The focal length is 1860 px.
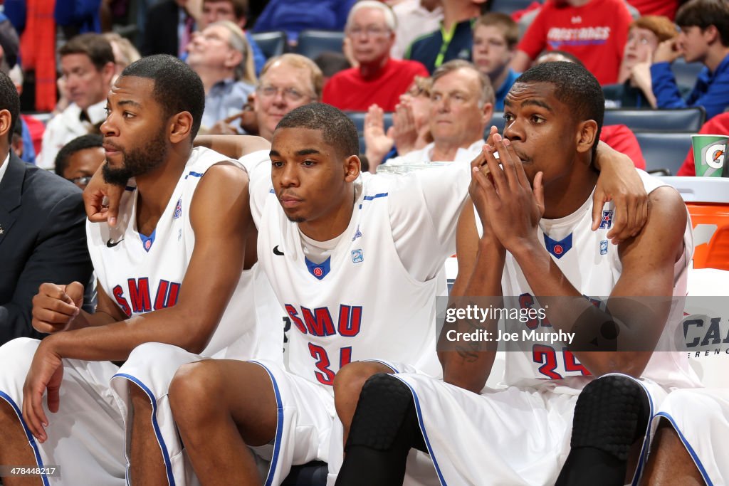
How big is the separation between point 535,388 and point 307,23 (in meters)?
10.8

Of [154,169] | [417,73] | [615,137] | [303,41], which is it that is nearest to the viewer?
[154,169]

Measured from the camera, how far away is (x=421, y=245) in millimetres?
5641

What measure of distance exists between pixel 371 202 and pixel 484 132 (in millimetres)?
4192

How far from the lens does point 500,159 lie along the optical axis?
16.6 feet

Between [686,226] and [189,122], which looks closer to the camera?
[686,226]

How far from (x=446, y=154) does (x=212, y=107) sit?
3.14 m

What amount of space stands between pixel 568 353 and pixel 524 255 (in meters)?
0.52

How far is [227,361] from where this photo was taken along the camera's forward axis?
5211 mm

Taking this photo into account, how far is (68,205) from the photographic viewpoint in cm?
650

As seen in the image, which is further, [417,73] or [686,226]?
[417,73]

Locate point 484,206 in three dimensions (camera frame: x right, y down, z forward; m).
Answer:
(0.33, -0.10, 5.11)

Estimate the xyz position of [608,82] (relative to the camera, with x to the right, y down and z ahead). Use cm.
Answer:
(163, -108, 1246)

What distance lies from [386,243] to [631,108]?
496 centimetres

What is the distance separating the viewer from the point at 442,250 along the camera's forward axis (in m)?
5.78

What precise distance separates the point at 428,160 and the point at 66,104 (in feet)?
15.1

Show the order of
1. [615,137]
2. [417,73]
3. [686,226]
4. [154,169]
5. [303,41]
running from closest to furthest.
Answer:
1. [686,226]
2. [154,169]
3. [615,137]
4. [417,73]
5. [303,41]

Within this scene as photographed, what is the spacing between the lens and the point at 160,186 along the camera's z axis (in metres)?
6.20

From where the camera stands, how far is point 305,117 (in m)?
5.60

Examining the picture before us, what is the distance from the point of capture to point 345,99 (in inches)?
506

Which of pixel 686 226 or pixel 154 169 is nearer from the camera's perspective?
pixel 686 226

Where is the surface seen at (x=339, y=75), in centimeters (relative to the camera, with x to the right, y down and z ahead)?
(-18, -117, 1299)

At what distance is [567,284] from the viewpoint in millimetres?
4902
